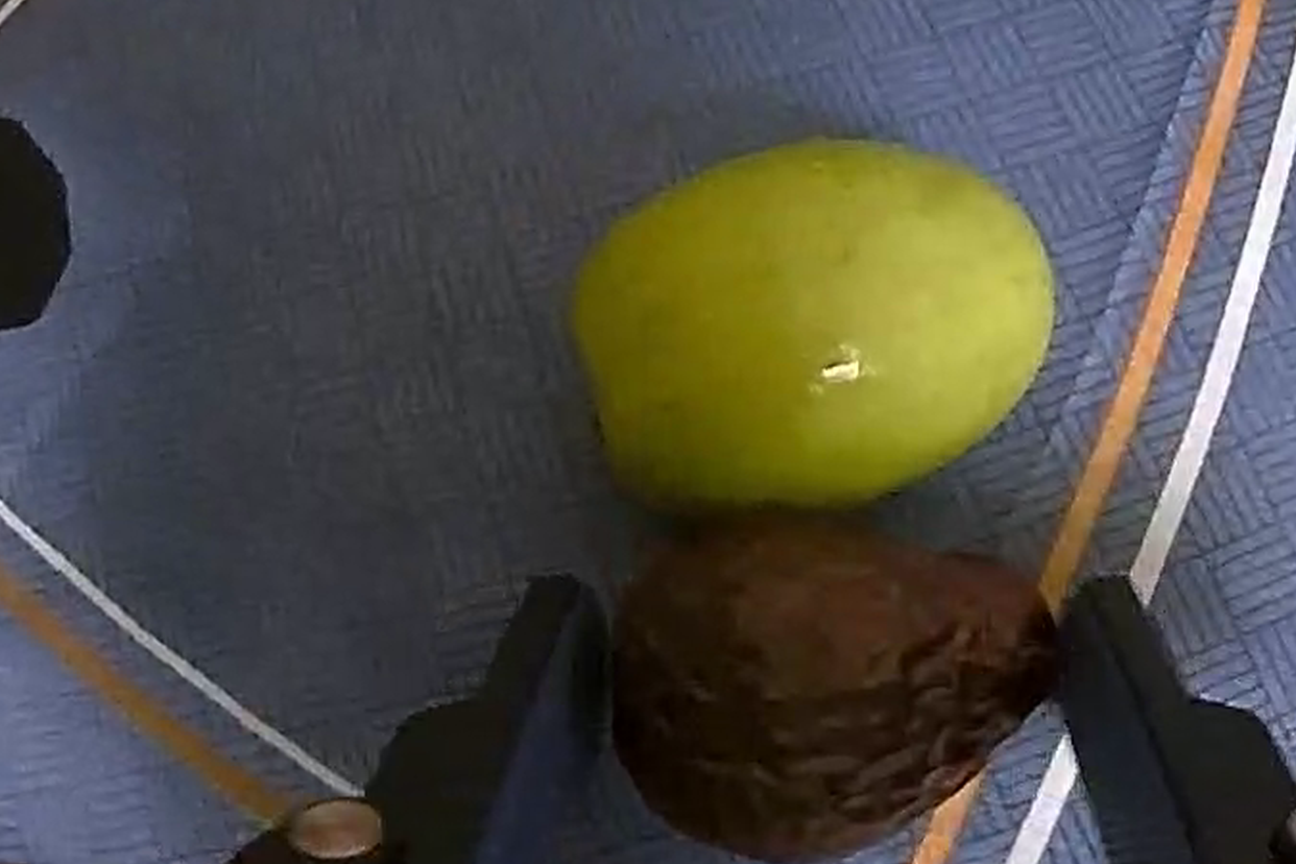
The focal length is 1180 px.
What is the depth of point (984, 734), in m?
0.107
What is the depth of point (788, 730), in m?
0.098
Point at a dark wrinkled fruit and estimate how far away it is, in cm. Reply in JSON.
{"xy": [809, 678], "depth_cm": 9.9}
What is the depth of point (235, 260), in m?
0.146
